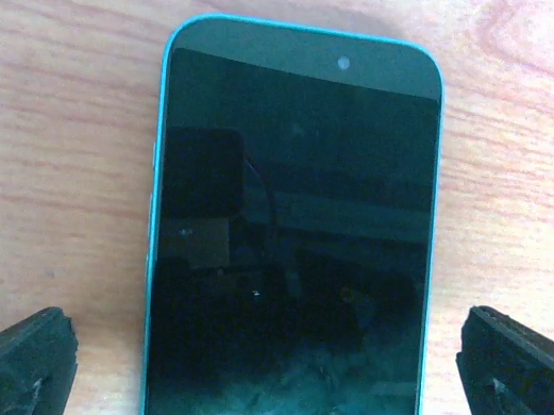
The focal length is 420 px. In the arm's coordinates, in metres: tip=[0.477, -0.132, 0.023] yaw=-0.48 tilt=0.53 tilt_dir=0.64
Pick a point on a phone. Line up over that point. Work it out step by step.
Phone: at (290, 233)
Going straight down, the gripper lands at: (259, 325)
Error right in the image ~ 0.008 m
Error up in the image ~ 0.022 m
Image right, in the arm's axes = (cos(yaw), sin(yaw)) = (cos(-0.48), sin(-0.48)) = (0.887, -0.462)
Image up, in the arm's axes = (-sin(yaw), cos(yaw)) = (0.462, 0.887)
Move = error right * image right + error up * image up = 0.008 * (0.887, -0.462) + 0.022 * (0.462, 0.887) = (0.017, 0.016) m
New position = tip + move = (0.477, -0.132) + (0.017, 0.016) = (0.494, -0.116) m
Distance to move = sqrt(0.017**2 + 0.016**2) = 0.023 m
Lined up to begin with (within 0.02 m)? 0.023 >= 0.02, so no
